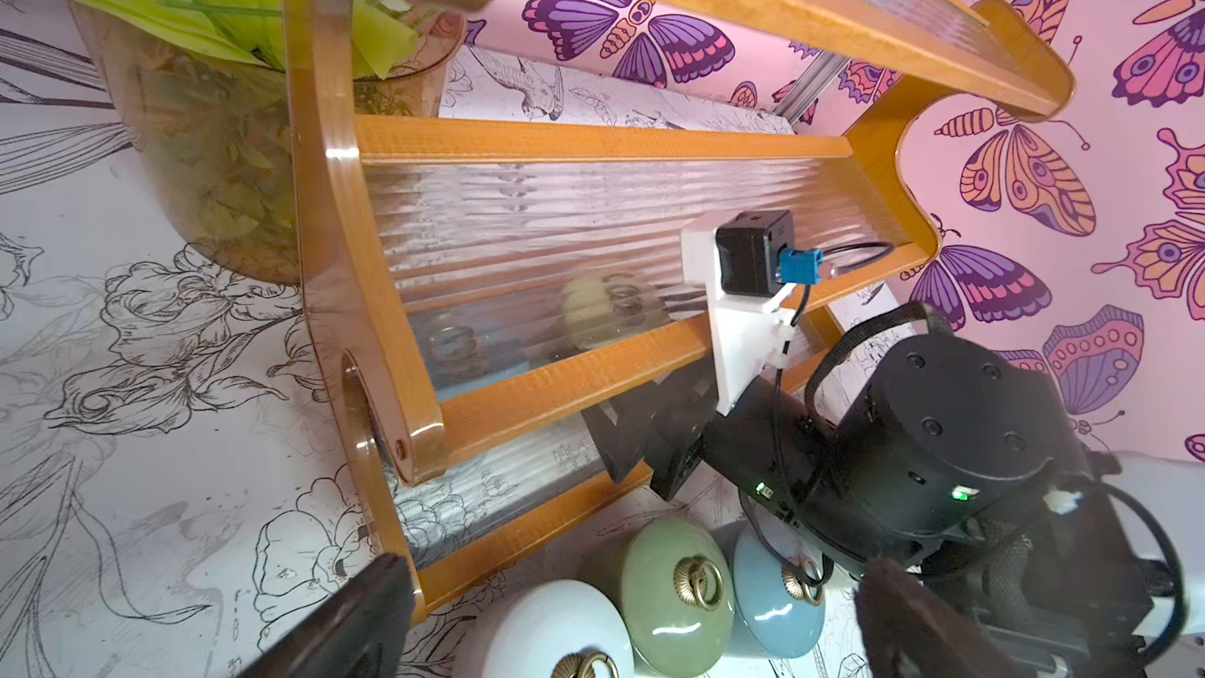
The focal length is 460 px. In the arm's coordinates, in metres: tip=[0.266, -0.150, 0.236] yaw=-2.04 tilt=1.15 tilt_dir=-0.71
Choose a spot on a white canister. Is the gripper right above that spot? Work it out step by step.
White canister: at (543, 670)
Where the gripper would land: (442, 641)
Gap right in the picture ≈ 0.031 m
Gap up in the picture ≈ -0.013 m
Picture right, in the arm's axes = (cos(yaw), sin(yaw)) = (cos(-2.04), sin(-2.04)) = (-0.452, -0.892)
Picture up, in the arm's axes = (-sin(yaw), cos(yaw)) = (0.892, -0.452)
Move = gap right × picture right + gap up × picture up = 0.031 × (-0.452, -0.892) + (-0.013) × (0.892, -0.452) = (-0.026, -0.022) m
Target = tip + move = (0.266, -0.150) + (-0.026, -0.022) = (0.240, -0.172) m
Distance to move = √((-0.026)² + (-0.022)²) = 0.034 m
Lined up (within 0.02 m)? 0.034 ≥ 0.02, so no
